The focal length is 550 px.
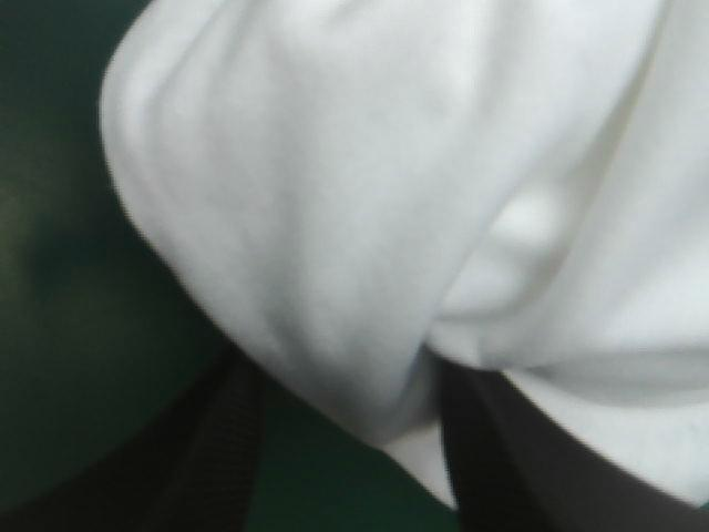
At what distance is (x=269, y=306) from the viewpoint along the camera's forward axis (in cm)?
9.9

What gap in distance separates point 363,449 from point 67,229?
3.65 inches

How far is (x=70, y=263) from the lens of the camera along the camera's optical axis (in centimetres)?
11.7

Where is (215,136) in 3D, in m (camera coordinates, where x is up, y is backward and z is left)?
(0.017, -0.090, 0.022)

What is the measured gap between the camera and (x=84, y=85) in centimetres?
10.5

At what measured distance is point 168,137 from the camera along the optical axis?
0.300 ft

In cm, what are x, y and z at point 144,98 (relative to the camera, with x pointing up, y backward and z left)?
(2.4, -9.3, 3.5)

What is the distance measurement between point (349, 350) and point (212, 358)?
0.047 m

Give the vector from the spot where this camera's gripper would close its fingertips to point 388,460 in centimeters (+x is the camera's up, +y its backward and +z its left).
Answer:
(-3.0, -3.2, -0.9)

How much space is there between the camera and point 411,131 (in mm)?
85

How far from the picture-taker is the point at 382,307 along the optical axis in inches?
3.67

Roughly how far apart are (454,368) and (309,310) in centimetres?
3.2

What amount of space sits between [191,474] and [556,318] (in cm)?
6.4

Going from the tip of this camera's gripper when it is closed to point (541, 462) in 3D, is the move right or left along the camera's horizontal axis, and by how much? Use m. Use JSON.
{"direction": "right", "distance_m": 0.024}

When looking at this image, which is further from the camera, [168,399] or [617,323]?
[168,399]

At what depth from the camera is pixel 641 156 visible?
0.098 metres

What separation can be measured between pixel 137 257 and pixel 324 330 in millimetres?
48

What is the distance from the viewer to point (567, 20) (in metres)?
0.095

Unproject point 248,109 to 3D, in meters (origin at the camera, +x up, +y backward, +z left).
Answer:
(0.021, -0.087, 0.016)

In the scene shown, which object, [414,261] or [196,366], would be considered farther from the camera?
[196,366]

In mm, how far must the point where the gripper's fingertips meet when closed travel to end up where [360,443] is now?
37

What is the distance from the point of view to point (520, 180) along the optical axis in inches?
3.51

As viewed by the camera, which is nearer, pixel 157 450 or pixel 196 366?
pixel 157 450

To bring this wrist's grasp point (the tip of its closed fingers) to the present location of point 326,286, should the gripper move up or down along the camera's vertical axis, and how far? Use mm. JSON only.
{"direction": "up", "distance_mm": 23}
